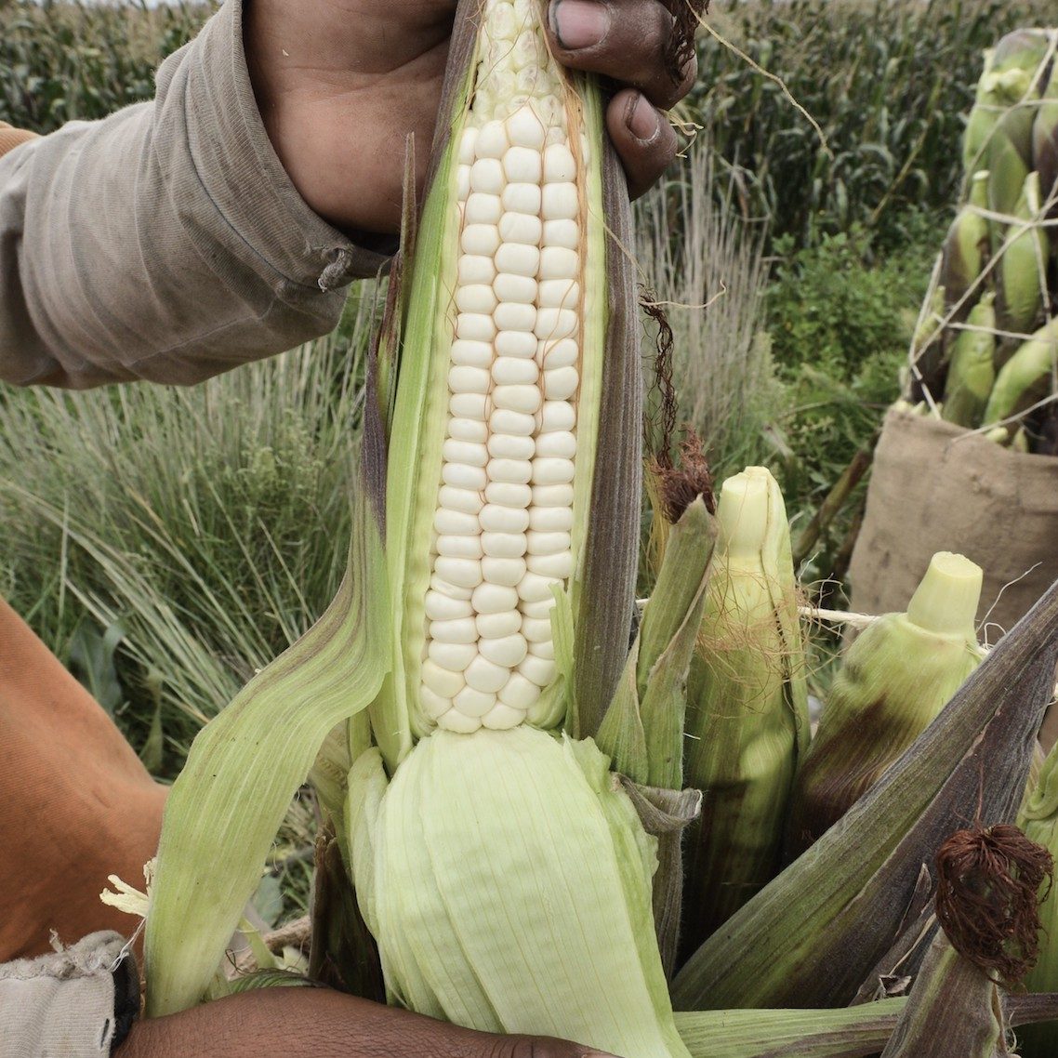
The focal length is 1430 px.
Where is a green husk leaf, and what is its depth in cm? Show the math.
Position in the image: (259, 777)
Edges: (150, 1014), (369, 503)
Size in pixels = √((369 - 150)² + (1014 - 503)²) = 556 px
True size ≈ 20.9 cm
Depth = focal length × true size / size in pixels = 1430 × 20.9 / 556 = 53.8 cm
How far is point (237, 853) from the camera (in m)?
0.534
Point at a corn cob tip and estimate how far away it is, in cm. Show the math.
Position in the image: (947, 596)
Edges: (936, 634), (959, 554)
Size in pixels = √((959 - 936)² + (634 - 554)²) = 83 px
True size ≈ 3.4 cm
Depth = focal length × true size / size in pixels = 1430 × 3.4 / 83 = 58.6 cm
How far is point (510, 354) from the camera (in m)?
0.538
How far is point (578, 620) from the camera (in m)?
0.557
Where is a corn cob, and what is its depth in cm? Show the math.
Position in the image: (743, 704)
Edges: (692, 949), (760, 467)
Size in pixels = √((760 - 692)² + (949 - 467)²) = 487 px
True size ≈ 20.2 cm
Depth = focal length × true size / size in pixels = 1430 × 20.2 / 487 = 59.3 cm
